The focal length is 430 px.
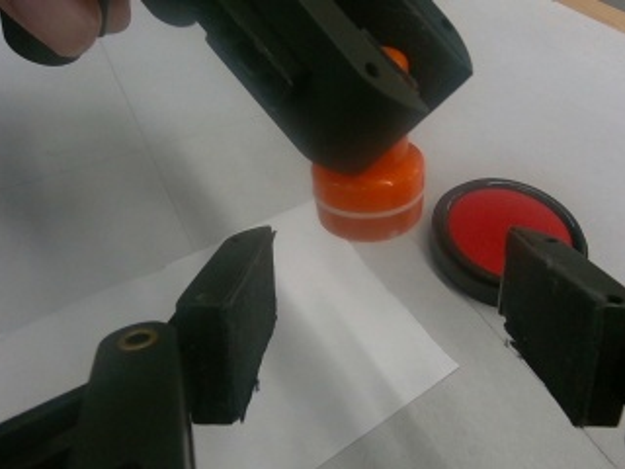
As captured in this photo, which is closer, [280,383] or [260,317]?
[260,317]

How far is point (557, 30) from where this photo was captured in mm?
336

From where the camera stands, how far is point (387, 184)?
97 millimetres

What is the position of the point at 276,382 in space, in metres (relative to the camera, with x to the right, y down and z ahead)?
(-0.013, 0.054, 0.156)

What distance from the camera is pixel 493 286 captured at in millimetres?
166

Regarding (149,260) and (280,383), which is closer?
(280,383)

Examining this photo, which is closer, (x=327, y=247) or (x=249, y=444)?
(x=249, y=444)

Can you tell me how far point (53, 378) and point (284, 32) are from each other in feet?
0.485

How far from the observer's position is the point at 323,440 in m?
0.142

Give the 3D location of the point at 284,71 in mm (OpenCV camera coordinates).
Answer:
(-6, -34, 89)

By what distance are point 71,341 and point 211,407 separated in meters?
0.124

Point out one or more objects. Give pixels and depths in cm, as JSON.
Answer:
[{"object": "loose white paper sheet", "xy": [297, 376], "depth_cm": 15.7}]

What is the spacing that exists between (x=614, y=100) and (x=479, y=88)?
92 mm

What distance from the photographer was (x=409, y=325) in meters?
0.168

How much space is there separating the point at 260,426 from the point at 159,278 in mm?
79

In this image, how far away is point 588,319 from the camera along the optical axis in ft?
0.218

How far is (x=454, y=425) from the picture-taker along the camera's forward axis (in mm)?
143

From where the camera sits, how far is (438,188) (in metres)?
0.219
